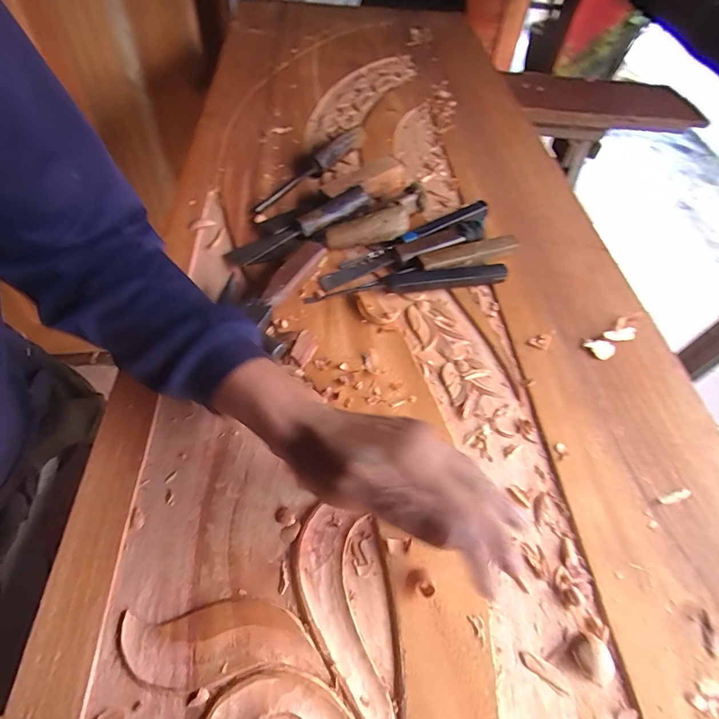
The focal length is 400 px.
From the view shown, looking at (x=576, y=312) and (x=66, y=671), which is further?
(x=576, y=312)

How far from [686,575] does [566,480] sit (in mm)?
106

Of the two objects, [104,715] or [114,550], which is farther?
[114,550]

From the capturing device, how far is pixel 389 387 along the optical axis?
0.40 meters

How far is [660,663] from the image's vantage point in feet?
0.94

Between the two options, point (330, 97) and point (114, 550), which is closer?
point (114, 550)

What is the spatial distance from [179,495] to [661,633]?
38.3cm

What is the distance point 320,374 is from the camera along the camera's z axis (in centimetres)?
40.5

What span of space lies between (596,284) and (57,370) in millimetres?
678

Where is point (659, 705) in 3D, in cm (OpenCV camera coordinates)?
(20.3, 23.5, 27.3)

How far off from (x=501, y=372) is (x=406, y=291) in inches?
5.57

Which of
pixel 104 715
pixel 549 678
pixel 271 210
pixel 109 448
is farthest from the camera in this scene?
pixel 271 210

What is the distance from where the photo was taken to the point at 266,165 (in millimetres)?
605

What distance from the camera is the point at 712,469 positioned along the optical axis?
1.216ft

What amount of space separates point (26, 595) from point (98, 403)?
0.26m

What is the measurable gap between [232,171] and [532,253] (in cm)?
43.2

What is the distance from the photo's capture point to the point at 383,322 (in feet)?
1.45

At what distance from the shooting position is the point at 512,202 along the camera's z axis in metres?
0.60

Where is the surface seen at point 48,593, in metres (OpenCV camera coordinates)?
(-0.218, 0.164, 0.283)

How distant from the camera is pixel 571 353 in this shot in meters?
0.44

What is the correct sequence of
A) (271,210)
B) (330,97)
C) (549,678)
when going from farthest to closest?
(330,97)
(271,210)
(549,678)

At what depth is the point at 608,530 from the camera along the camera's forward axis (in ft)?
1.10

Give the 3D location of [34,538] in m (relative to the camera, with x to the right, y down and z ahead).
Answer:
(-0.266, 0.147, 0.330)
